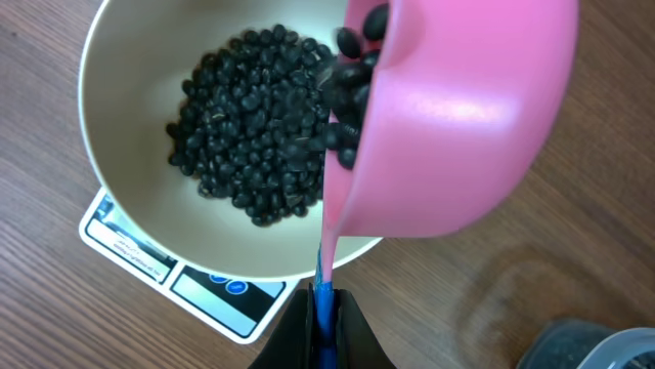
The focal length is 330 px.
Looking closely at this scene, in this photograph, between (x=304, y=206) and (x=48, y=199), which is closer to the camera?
(x=304, y=206)

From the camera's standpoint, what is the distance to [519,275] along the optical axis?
10.61 inches

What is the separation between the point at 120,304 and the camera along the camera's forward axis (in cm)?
25.3

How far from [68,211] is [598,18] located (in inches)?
17.46

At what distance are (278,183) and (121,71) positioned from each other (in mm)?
101

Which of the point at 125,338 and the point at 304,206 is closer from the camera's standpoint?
the point at 304,206

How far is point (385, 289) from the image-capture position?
0.264 metres

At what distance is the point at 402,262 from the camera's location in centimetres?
26.4

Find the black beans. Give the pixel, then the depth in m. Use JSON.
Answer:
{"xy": [246, 133], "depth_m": 0.201}

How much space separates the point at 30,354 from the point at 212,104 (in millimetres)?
242

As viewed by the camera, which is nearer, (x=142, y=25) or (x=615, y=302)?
(x=142, y=25)

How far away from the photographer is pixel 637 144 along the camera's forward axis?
10.68 inches

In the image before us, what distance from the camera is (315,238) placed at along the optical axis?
191 mm

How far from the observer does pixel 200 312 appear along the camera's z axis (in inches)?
9.46

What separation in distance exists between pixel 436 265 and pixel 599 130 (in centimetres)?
17.4

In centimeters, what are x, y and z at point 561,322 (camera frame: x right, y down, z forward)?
(19.3, 11.2, 26.7)

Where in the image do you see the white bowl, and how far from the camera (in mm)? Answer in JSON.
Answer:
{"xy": [115, 192], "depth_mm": 151}

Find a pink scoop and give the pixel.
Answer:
(461, 123)

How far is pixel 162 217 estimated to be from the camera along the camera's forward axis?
16.7 cm

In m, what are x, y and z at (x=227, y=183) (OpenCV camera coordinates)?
(-0.060, 0.000, 0.205)
